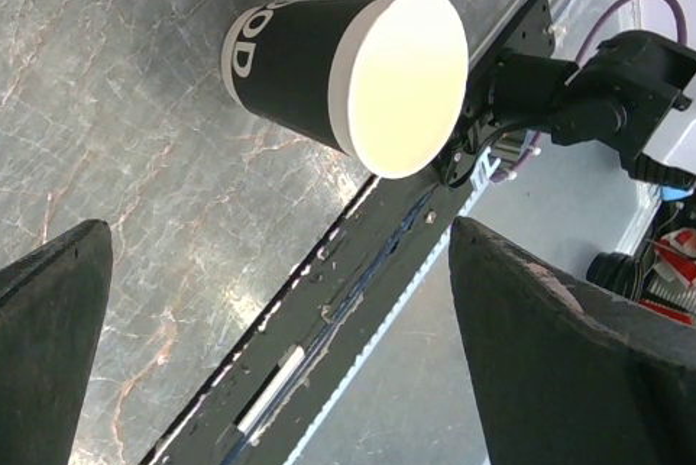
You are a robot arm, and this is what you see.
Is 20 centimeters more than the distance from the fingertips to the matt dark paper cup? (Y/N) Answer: Y
